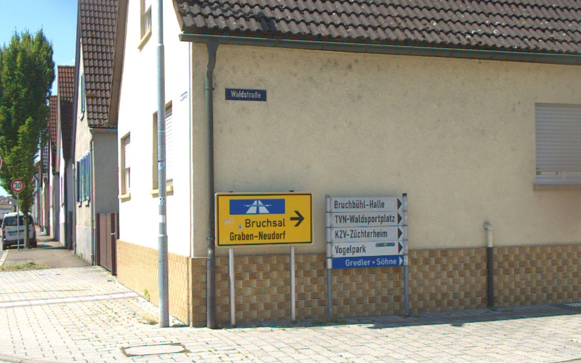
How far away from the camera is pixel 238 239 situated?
32.9ft

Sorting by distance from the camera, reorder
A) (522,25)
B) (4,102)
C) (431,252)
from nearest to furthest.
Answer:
(431,252), (522,25), (4,102)

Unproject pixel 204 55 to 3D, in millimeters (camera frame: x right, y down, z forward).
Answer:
(-1177, -1641, 10209)

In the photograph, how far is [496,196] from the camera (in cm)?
1182

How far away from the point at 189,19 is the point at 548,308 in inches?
266

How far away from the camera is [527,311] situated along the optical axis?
442 inches

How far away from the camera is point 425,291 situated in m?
11.2

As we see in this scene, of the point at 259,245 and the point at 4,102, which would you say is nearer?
the point at 259,245

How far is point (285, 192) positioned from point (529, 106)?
4445 mm

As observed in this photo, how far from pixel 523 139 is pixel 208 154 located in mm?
5183

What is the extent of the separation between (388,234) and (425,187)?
0.97 meters

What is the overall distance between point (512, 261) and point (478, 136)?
6.38 ft

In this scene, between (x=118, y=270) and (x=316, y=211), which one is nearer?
(x=316, y=211)

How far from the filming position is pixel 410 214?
11.3 m

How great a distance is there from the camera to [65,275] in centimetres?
1981

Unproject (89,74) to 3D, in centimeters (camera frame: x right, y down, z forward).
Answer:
(-661, -336, 2436)

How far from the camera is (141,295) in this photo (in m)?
14.0

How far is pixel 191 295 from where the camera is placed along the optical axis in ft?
32.9

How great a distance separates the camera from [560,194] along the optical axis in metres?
12.3

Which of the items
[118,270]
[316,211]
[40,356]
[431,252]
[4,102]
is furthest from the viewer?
[4,102]

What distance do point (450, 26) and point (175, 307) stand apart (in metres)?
5.88

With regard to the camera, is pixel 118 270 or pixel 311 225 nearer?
pixel 311 225

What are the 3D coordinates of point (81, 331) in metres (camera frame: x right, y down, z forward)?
(-2.82, 1.93, 9.90)
